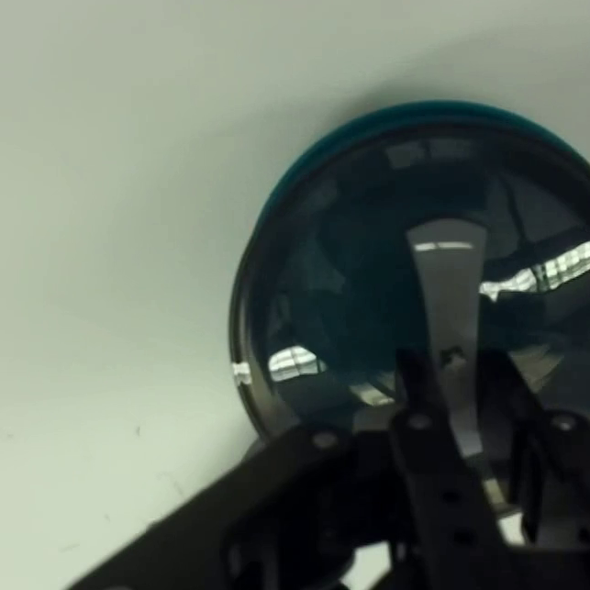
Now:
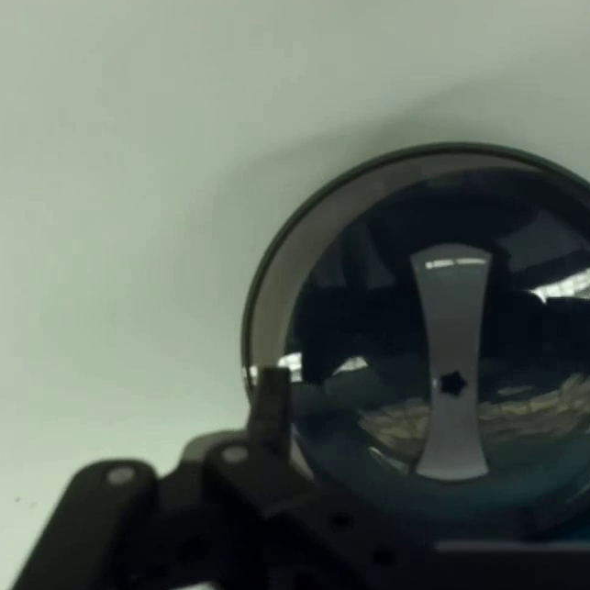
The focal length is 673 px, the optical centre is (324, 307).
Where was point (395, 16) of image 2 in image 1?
out of view
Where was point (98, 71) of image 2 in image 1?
[63, 12]
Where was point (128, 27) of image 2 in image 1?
out of view
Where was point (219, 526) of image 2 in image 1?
on the gripper
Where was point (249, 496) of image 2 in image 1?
on the gripper
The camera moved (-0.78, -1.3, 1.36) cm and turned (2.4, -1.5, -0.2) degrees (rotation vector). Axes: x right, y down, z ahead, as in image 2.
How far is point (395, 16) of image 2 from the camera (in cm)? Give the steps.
In image 1: out of view, so can't triangulate
Depth ~ 19.1 cm
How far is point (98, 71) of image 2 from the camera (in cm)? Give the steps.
In image 1: (63, 12)
Lens distortion: small
Corrected for the turn = (63, 12) rotated by (-2.4, 1.5, 0.2) degrees = (88, 47)
Disparity in y = 47 - 71 = -24 px
Pixels from centre = 47 - 307 = -260 px
Depth = (focal length * move down - pixels from centre * move ahead) / disparity = (673 * (-1.3) - (-260) * 1.36) / (-24) = (-874.9 - (-353.6)) / (-24) = -521.3 / (-24) = 21.7 cm
